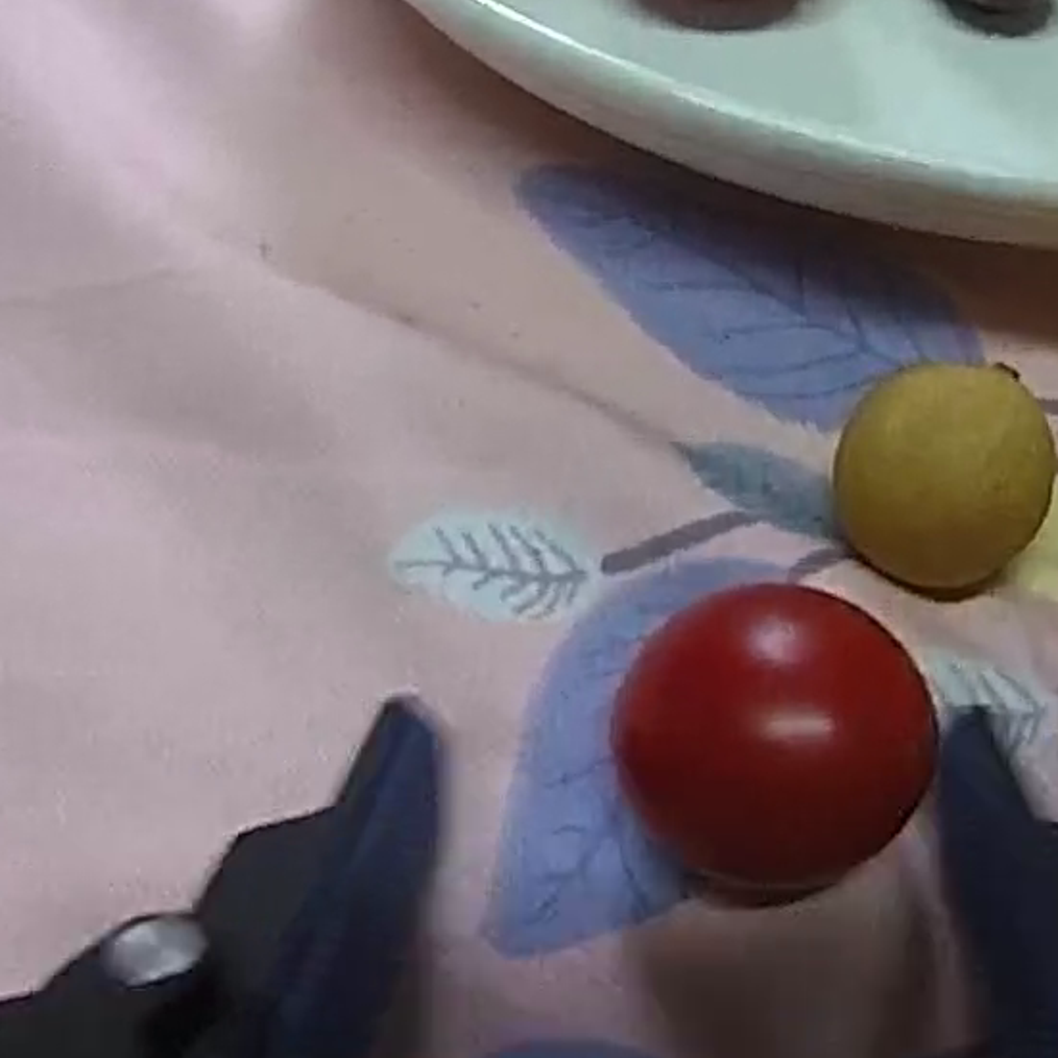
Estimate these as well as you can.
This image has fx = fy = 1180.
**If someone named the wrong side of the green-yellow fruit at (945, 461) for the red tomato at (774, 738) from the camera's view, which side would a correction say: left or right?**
Left

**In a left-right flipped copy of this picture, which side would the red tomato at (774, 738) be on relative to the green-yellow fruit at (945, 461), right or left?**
Right

